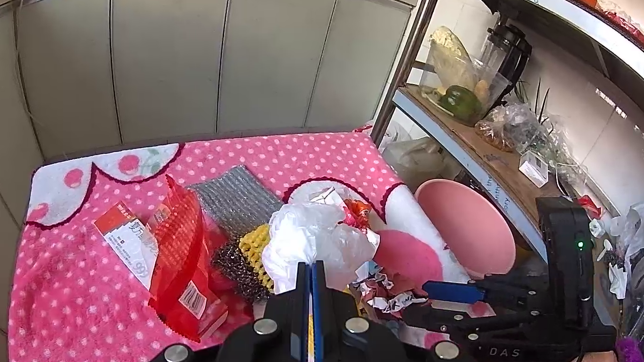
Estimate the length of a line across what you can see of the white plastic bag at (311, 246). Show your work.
True size: about 5.7 cm
Edges: (263, 250), (369, 243)
Size in pixels = sqrt((369 - 263)^2 + (250 - 243)^2) = 106 px
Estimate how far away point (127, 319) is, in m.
0.20
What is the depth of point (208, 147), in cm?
35.9
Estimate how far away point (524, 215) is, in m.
0.43
